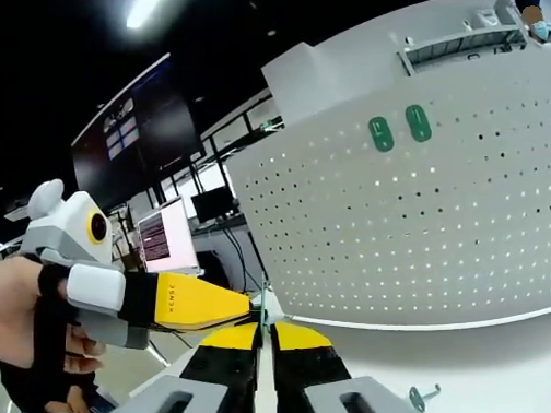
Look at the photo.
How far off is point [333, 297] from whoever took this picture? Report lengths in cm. 38.5 cm.
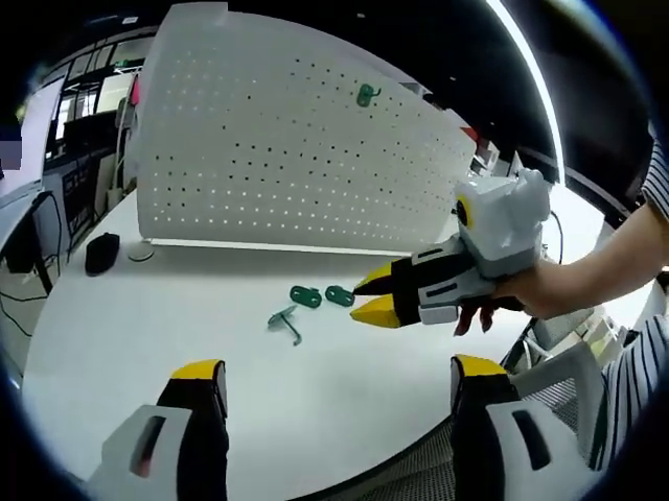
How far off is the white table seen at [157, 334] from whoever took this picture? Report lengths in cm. 17.4 cm.
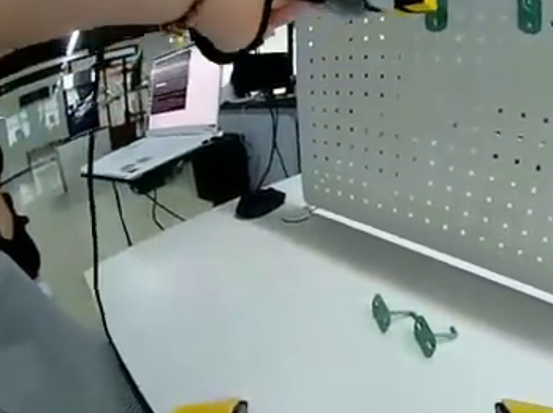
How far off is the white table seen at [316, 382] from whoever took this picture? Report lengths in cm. 25.9 cm.
